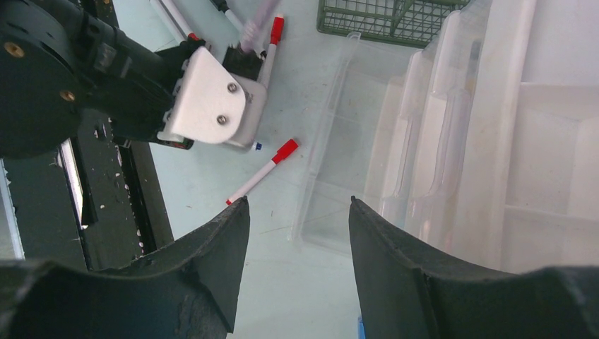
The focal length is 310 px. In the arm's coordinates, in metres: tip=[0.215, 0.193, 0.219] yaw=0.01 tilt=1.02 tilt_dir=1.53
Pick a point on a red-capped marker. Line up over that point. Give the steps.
Red-capped marker: at (287, 148)
Spot straight below the gripper: (285, 206)
Error right in the picture ≈ 0.002 m
Error up in the picture ≈ 0.066 m
Picture right, in the arm's axes = (cos(yaw), sin(yaw)) = (cos(0.01), sin(0.01)) = (1.000, 0.010)
Picture up, in the arm's axes = (-sin(yaw), cos(yaw)) = (-0.010, 1.000)
Move = error right * picture right + error up * picture up = 0.002 * (1.000, 0.010) + 0.066 * (-0.010, 1.000) = (0.001, 0.066) m
Target = tip + move = (0.215, 0.193) + (0.001, 0.066) = (0.216, 0.259) m
Length of the move = sqrt(0.001^2 + 0.066^2) = 0.066 m
Lined up before the move (within 0.02 m)? 0.066 >= 0.02, so no
